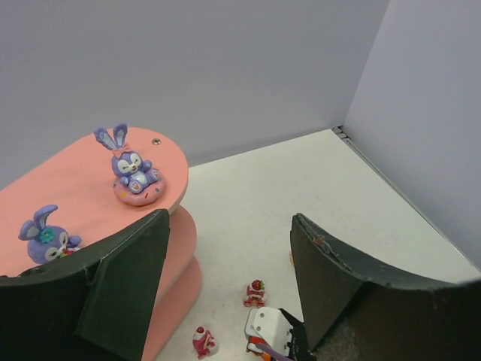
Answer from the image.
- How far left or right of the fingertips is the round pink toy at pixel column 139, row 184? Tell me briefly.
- Roughly 4.5 inches to the left.
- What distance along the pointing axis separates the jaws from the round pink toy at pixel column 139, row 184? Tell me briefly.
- About 5.3 inches along the axis.
